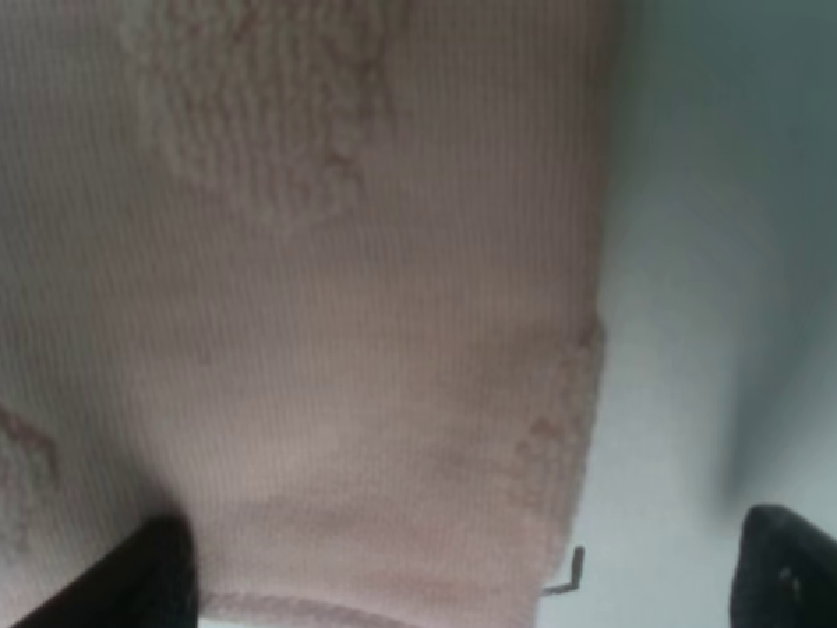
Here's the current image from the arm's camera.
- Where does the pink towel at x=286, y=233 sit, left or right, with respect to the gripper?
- Left
